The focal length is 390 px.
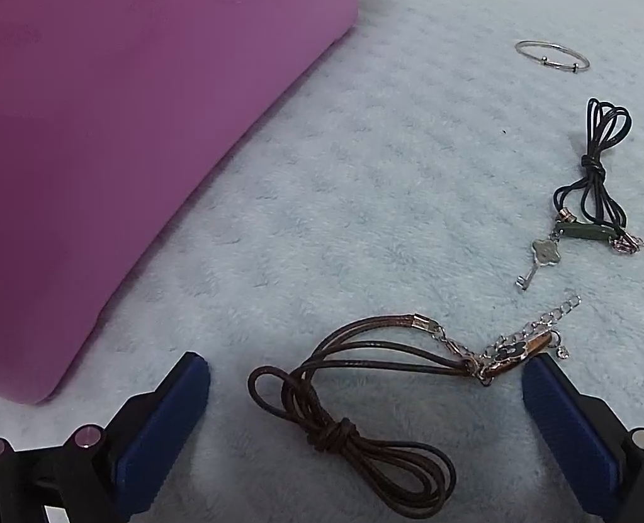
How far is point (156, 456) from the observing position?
0.251 feet

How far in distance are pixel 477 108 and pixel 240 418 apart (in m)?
0.168

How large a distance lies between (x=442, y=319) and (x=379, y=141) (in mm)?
85

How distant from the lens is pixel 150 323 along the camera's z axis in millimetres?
123

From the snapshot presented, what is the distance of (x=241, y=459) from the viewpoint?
3.76 inches

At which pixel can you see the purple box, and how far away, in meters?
(84, 78), 0.079 meters

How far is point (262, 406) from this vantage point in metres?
0.102

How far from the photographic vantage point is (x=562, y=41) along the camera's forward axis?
212 millimetres

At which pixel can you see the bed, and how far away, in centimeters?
(303, 204), 14.4 centimeters

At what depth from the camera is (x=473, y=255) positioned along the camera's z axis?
0.122 meters

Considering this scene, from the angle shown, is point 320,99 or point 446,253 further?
point 320,99

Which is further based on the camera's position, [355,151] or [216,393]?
[355,151]

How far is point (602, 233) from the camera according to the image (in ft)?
0.381

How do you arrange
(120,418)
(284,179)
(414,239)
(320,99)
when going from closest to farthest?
(120,418) < (414,239) < (284,179) < (320,99)

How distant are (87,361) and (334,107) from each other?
15.6 centimetres

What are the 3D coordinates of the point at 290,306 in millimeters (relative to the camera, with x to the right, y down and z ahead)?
(-10, 14, 121)

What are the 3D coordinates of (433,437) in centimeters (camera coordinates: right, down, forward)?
(2.9, 4.7, 9.2)

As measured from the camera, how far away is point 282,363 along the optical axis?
11.0 cm

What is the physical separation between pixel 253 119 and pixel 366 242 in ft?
0.276

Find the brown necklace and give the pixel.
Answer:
(334, 437)
